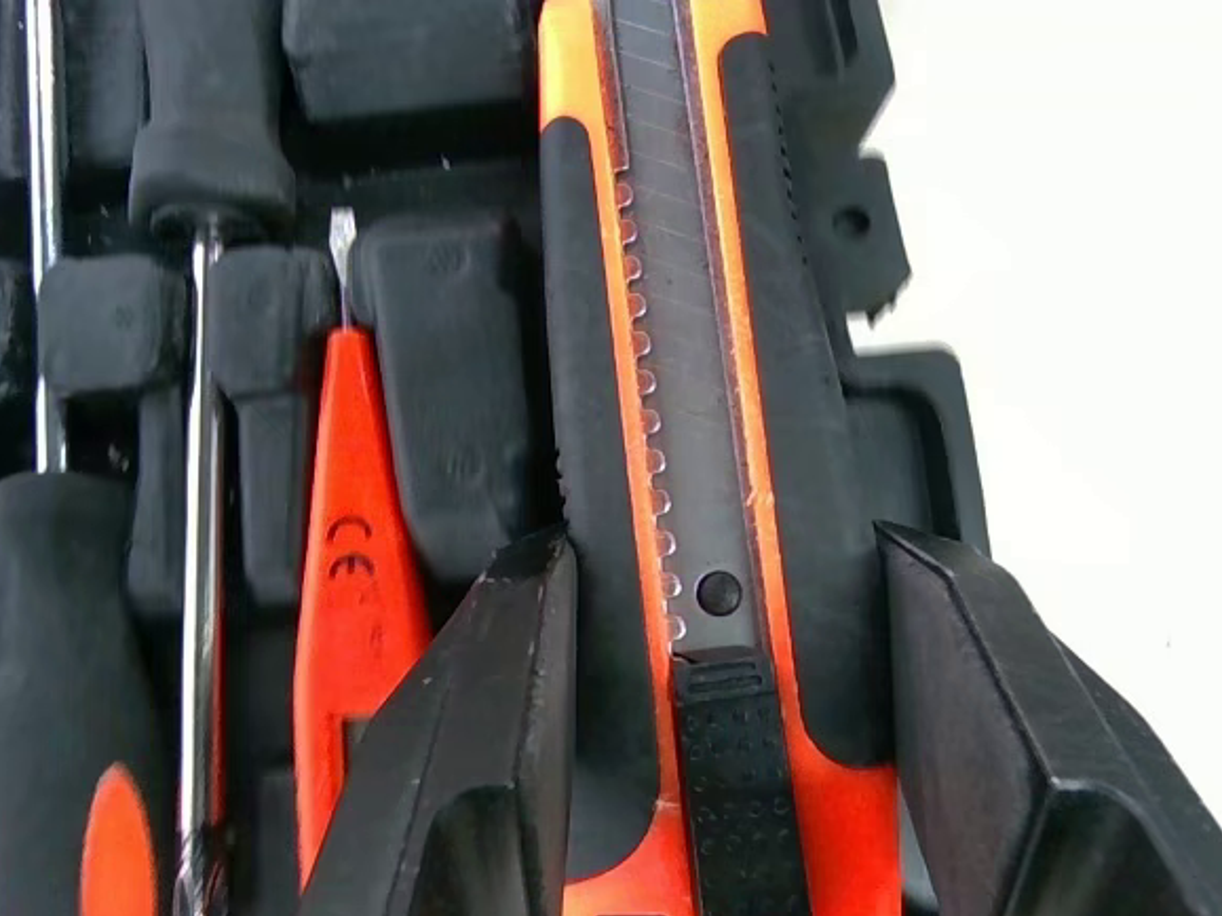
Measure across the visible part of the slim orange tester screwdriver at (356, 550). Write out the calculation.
Actual size ≈ 1.3 cm
Edges: (309, 547), (412, 555)
Size in the image = √((412 − 309)² + (555 − 547)²) = 103 px
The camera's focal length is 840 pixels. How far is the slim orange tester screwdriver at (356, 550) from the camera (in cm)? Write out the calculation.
Depth = focal length × actual size / size in the image = 840 × 1.3 / 103 = 10.6 cm
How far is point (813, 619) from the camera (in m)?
0.097
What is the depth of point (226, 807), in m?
0.105
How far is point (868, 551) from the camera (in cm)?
9.7
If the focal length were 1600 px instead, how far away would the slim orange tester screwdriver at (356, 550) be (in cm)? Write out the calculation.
Depth = focal length × actual size / size in the image = 1600 × 1.3 / 103 = 20.2 cm
